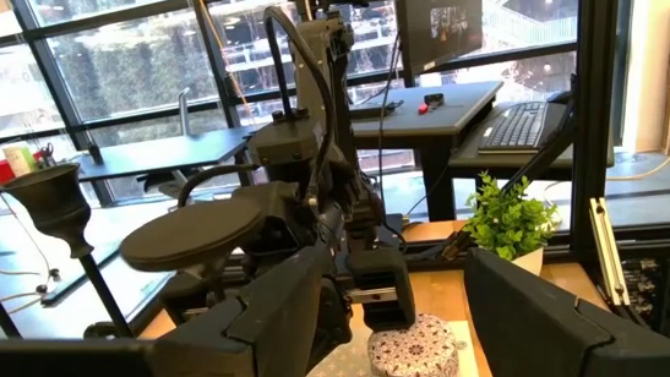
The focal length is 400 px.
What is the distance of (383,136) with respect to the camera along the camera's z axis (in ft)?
3.381

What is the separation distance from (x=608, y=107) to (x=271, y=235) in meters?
0.512

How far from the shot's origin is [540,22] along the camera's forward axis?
9.786 feet

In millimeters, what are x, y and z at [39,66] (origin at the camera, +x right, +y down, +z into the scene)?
(-2653, -1096, 3696)

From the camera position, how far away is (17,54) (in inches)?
145.11

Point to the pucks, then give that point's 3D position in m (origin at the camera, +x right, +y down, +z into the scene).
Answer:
(413, 345), at (0.056, 0.112, 0.276)

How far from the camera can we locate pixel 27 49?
3660mm

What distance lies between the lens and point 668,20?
2.623 m

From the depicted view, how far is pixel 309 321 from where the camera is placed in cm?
8.9

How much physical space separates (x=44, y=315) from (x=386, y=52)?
2909 millimetres

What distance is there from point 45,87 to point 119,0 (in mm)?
1116

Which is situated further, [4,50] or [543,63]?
[4,50]

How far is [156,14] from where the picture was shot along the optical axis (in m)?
3.386

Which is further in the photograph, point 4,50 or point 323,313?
point 4,50

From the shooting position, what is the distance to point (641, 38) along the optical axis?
2.719 m

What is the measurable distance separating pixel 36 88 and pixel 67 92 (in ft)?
0.926

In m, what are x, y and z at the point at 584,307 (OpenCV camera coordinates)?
(0.045, 0.021, 0.068)
